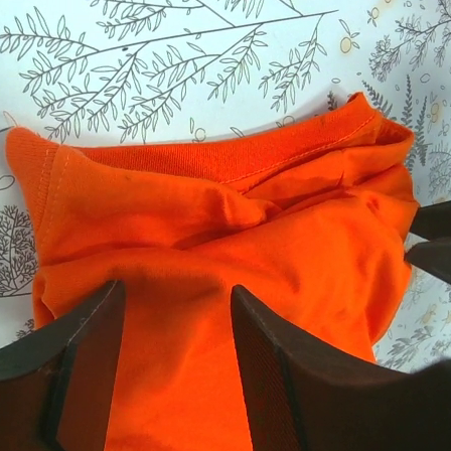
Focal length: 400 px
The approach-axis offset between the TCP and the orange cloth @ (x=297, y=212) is 51 millimeters.
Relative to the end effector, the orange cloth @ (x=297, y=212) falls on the right.
